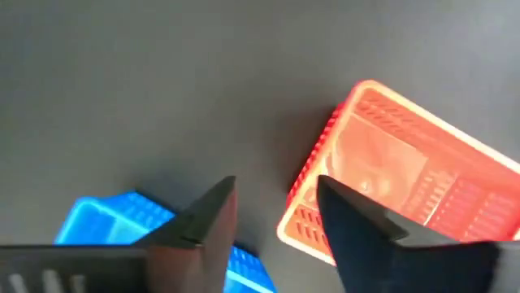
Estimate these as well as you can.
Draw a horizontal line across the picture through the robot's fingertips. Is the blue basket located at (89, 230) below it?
yes
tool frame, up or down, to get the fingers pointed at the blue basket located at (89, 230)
down
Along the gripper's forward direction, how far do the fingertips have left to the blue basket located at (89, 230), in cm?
about 4.8 cm
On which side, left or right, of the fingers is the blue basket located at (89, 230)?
left
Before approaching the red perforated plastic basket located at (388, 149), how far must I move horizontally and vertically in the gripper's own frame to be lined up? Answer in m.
right 0.097 m, down 0.025 m
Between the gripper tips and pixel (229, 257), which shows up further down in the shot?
pixel (229, 257)
